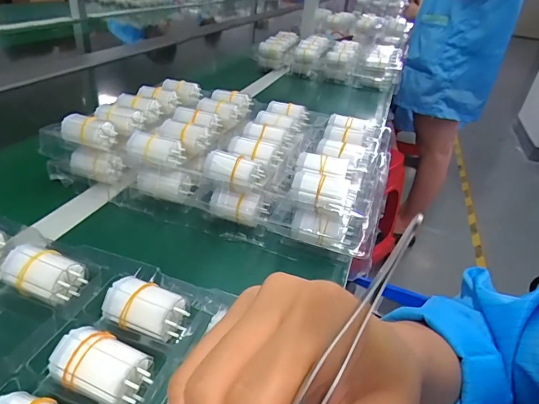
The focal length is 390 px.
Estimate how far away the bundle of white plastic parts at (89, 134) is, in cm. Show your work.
Opposite edges: (60, 124), (117, 138)
True span ≈ 7.1 cm
Apparent span = √((117 - 60)² + (138 - 124)²) = 59 px
Depth = focal length × true span / apparent span = 390 × 7.1 / 59 = 46.9 cm
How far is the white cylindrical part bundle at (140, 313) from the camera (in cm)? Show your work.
Opposite edges: (103, 300), (185, 329)
True span ≈ 6.9 cm
Apparent span = √((185 - 103)² + (329 - 300)²) = 87 px
Depth = focal length × true span / apparent span = 390 × 6.9 / 87 = 30.9 cm
